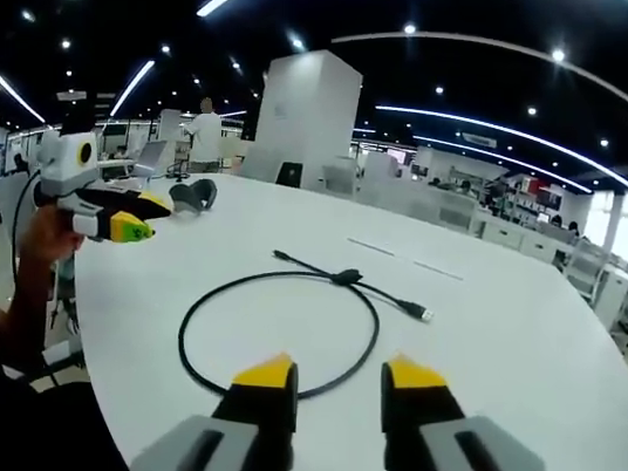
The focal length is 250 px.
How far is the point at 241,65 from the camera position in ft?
12.25

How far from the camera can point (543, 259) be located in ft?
5.22

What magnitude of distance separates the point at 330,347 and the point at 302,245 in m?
0.33

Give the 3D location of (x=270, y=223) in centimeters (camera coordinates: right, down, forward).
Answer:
(-12.7, -3.6, 70.8)

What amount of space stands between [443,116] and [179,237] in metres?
6.02

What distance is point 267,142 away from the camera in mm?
3506

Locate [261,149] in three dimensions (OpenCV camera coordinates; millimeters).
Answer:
(-431, -698, 1893)

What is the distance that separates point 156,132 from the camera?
6.24 meters

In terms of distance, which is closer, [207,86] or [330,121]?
[330,121]

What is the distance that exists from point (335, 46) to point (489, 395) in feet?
13.82

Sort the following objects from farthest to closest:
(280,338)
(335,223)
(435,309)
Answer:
(335,223), (435,309), (280,338)

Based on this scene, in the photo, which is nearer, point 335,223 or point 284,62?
point 335,223

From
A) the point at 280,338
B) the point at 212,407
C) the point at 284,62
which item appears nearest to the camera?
the point at 212,407

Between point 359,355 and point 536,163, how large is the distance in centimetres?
781.1

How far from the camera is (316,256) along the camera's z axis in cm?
50.8

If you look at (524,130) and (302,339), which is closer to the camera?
(302,339)

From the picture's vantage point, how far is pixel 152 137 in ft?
20.85

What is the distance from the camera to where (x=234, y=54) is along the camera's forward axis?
3.36 metres

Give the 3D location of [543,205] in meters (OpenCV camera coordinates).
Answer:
(4.816, -0.700, 3.524)

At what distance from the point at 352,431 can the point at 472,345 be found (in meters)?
0.21

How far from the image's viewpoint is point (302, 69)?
9.731 feet

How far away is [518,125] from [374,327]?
6141 mm

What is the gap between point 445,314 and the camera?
1.088 ft
